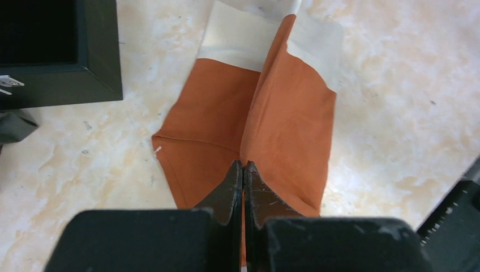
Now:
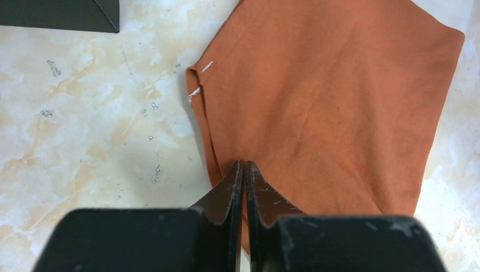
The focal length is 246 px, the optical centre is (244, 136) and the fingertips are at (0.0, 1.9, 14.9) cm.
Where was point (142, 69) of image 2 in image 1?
[138, 119]
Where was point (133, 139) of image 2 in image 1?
[136, 161]
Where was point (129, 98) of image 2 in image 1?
[132, 137]
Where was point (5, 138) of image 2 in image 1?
[63, 169]
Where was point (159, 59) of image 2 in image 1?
[148, 112]
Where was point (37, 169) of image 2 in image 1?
[81, 185]
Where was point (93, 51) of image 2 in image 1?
[109, 112]
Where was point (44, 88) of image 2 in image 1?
[82, 137]
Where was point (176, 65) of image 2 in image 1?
[158, 114]
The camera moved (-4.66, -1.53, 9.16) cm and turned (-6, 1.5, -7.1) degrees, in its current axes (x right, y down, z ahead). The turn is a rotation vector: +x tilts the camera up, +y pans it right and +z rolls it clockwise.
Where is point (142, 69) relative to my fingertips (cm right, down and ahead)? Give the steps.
In image 1: (138, 119)
Lens distortion: small
Without the rotation = (138, 119) rotated by (6, -1.5, 7.1) degrees = (133, 79)
Parallax in y = 79 - 69 = 10 px
Pixels from centre = 79 - 136 = -57 px
Depth = (focal length · move down - pixels from centre · move ahead) / parallax = (246 · (-1.53) - (-57) · 9.16) / 10 = (-376.38 - (-522.12)) / 10 = 145.74 / 10 = 14.6 cm
Right of the camera = (x - centre x) · depth / focal length = (142 - 244) · 14.6 / 246 = -6.1 cm
Down from the camera = (y - centre y) · depth / focal length = (69 - 136) · 14.6 / 246 = -4.0 cm
Offset = (right, down, depth) - fingertips = (-6.1, -4.0, 14.6) - (0.0, 1.9, 14.9) = (-6.1, -5.9, -0.3) cm
Between the fingers? no
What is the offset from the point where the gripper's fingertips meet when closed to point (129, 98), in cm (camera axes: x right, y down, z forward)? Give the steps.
In image 1: (132, 137)
Lens distortion: small
Without the rotation = (132, 137) rotated by (6, -1.5, 7.1) degrees = (126, 96)
Parallax in x = 126 - 129 = -3 px, too small to triangulate
Depth ≈ 14.4 cm
Right of the camera = (x - centre x) · depth / focal length = (129 - 244) · 14.4 / 246 = -6.7 cm
Down from the camera = (y - centre y) · depth / focal length = (98 - 136) · 14.4 / 246 = -2.2 cm
Offset = (right, down, depth) - fingertips = (-6.7, -2.2, 14.4) - (0.0, 1.9, 14.9) = (-6.7, -4.1, -0.5) cm
Between the fingers? no
